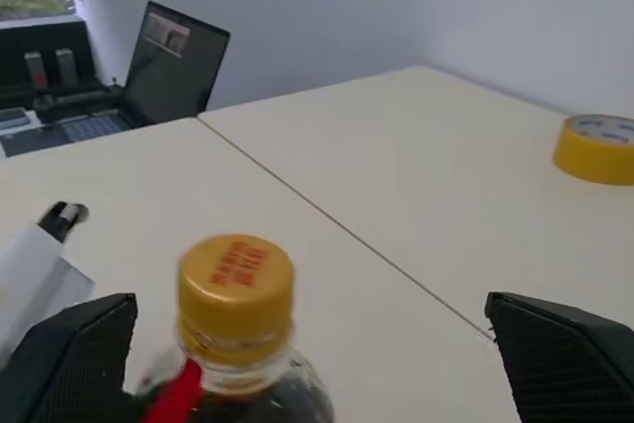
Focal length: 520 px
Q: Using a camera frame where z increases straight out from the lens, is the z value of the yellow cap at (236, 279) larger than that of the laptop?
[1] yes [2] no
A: [2] no
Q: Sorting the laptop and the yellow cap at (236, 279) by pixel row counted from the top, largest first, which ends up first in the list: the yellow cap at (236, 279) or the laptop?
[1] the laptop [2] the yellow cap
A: [2] the yellow cap
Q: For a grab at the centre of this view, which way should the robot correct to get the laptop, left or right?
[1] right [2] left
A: [2] left
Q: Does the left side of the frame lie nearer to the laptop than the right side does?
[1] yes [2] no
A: [1] yes
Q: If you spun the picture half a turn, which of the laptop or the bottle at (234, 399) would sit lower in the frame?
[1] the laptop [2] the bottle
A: [1] the laptop
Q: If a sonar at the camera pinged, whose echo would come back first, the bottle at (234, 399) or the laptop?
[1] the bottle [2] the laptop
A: [1] the bottle
